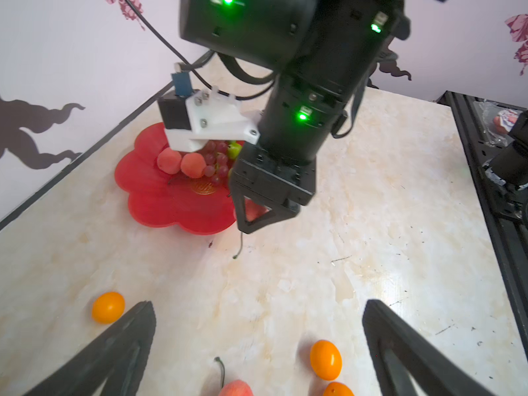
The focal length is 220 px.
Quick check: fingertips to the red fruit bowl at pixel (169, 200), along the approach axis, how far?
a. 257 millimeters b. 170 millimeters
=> a. 257 millimeters
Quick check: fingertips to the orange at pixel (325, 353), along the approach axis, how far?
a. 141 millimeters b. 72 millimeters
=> b. 72 millimeters
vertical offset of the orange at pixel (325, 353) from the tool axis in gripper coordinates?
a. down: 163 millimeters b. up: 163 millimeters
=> a. down: 163 millimeters
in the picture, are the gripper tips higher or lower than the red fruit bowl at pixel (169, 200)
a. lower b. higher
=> a. lower
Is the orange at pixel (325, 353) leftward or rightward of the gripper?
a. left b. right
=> b. right
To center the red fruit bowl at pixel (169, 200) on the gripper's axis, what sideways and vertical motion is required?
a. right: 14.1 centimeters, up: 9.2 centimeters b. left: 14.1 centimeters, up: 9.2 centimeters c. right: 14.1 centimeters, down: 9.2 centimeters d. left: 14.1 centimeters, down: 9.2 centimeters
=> d. left: 14.1 centimeters, down: 9.2 centimeters
